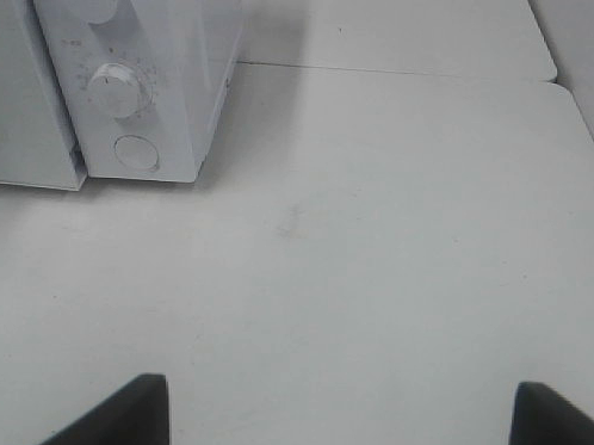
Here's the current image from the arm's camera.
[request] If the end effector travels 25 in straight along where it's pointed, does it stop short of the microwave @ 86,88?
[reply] No.
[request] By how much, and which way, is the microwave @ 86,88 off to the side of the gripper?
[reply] The horizontal offset in the image from the tool tip to the microwave @ 86,88 is 7.5 in left.
